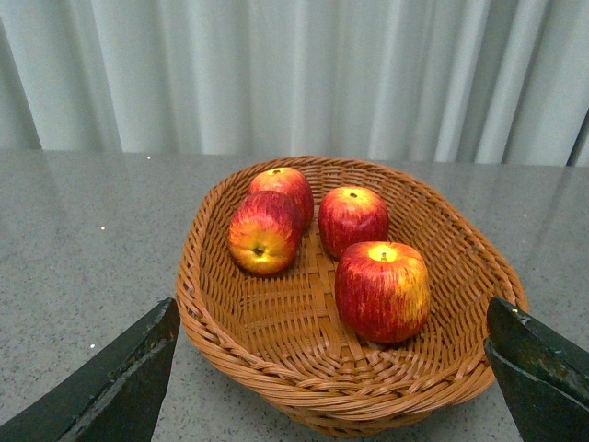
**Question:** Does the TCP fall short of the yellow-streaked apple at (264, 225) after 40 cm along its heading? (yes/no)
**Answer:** no

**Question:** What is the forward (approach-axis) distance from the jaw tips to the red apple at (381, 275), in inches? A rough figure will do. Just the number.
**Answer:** 4

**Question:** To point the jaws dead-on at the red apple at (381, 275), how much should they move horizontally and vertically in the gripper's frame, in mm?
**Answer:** right: 48, then down: 78

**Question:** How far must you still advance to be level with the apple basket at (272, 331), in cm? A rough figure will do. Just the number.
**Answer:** 12

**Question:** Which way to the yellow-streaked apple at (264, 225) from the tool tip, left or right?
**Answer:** left

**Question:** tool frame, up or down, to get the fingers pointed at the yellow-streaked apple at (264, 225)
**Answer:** down

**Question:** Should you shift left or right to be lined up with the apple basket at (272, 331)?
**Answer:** left

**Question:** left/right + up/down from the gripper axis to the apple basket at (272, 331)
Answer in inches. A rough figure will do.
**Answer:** left: 1, then down: 5

